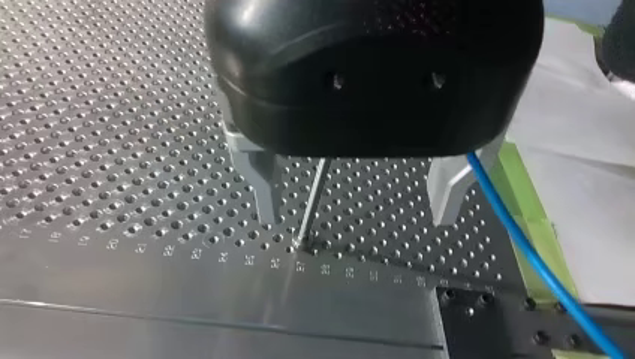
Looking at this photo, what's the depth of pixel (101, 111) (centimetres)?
About 42.9 cm from the camera.

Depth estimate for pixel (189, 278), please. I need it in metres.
That's 0.329 m.

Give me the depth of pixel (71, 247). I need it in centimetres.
Estimated at 32.7 cm.

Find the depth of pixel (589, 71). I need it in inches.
Depth: 30.4 in.

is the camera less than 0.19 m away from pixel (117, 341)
No.

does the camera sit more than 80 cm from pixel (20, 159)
No.

